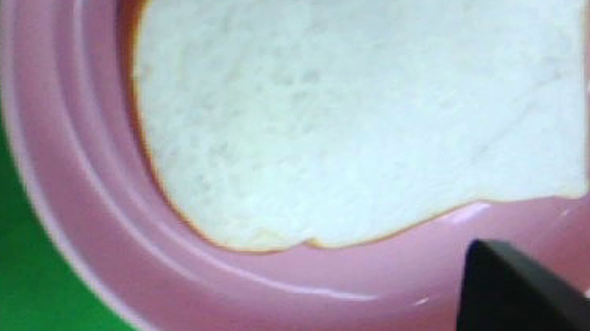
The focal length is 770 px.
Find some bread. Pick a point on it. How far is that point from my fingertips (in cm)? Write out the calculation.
Where the fingertips would meet: pixel (224, 299), depth ≈ 12.1 cm
Bread: pixel (355, 52), depth ≈ 20.0 cm
Ahead = object depth - fingertip depth = 20.0 - 12.1 = 7.9 cm
Right of the fingertips ≈ 3.4 cm
Down from the fingertips ≈ -4.3 cm
Distance = √(ahead² + right² + down²) = √(7.9² + 3.4² + (-4.3)²) = 9.6 cm
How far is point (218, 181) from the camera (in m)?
0.206
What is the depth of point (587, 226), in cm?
24.9
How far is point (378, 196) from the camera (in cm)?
21.6
